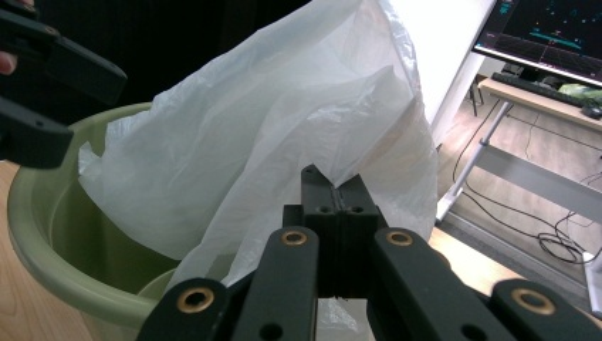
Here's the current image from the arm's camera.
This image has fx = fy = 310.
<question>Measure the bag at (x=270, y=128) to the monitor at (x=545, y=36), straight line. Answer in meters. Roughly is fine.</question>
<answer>roughly 1.80 m</answer>
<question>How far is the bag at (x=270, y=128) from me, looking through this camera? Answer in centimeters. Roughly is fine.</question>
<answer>Depth: 13 cm.</answer>
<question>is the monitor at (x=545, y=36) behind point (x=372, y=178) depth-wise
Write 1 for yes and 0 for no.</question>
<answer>1</answer>
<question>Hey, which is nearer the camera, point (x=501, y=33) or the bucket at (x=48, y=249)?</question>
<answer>The bucket at (x=48, y=249), it seems.</answer>
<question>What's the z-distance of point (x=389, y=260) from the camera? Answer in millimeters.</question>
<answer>63 mm, roughly.</answer>
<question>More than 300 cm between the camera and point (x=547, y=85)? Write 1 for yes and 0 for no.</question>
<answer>0</answer>
